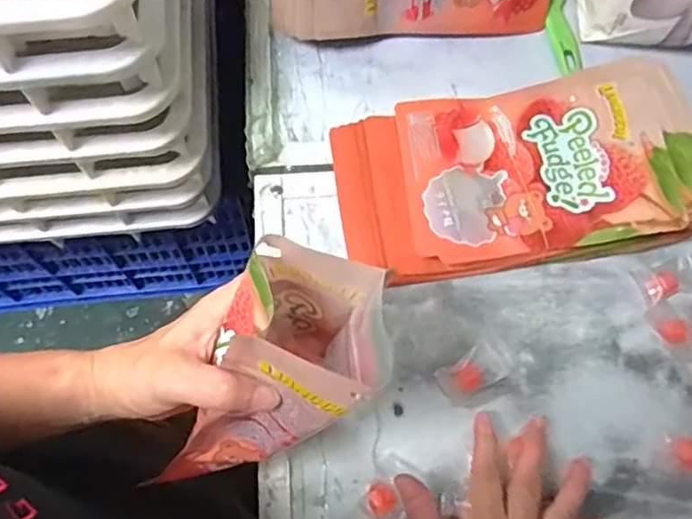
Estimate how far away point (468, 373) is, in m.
0.507
